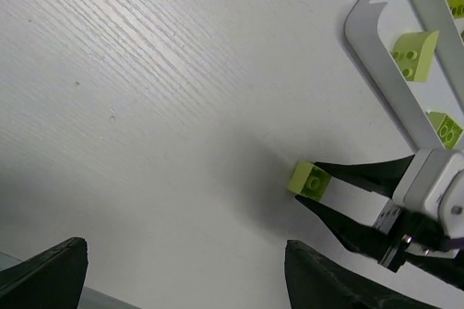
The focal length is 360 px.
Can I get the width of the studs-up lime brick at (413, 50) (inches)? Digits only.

1.5

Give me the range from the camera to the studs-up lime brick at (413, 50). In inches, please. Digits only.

13.7

